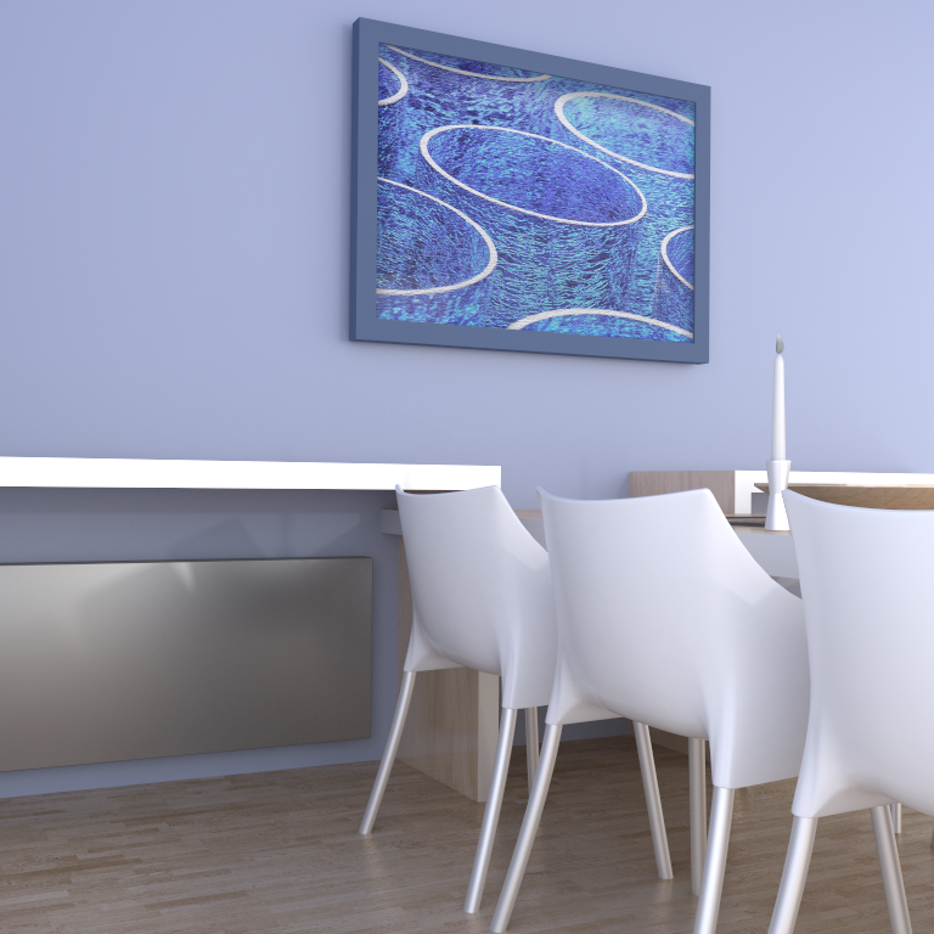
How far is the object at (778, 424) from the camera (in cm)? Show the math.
Endpoints: (780, 335), (776, 531)
Real span ≈ 34.6 cm
Apparent span = √((780 - 776)² + (531 - 335)²) = 196 px
Focal length ≈ 1080 px
Distance from the camera = focal length × real span / apparent span = 1080 × 34.6 / 196 = 190.7 cm
